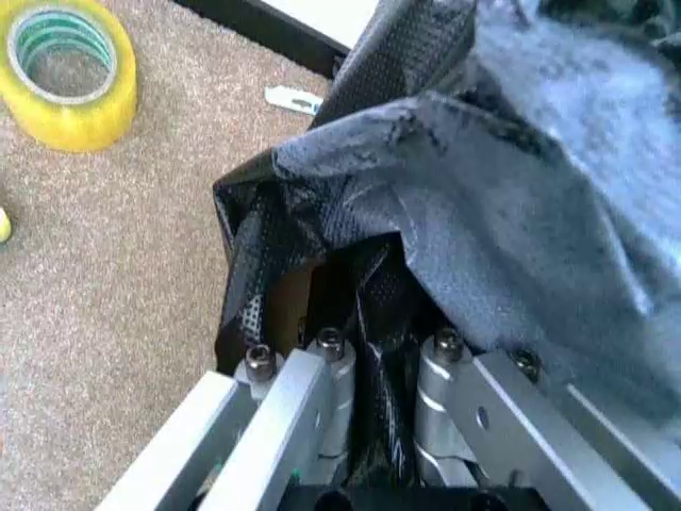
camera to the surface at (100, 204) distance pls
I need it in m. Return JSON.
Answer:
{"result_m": 0.360}
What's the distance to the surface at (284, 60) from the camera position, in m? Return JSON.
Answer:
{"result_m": 0.507}
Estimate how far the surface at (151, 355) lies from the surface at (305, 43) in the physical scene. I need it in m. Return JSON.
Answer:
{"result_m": 0.365}
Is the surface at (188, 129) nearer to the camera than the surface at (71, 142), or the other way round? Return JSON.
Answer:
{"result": "surface at (71, 142)"}
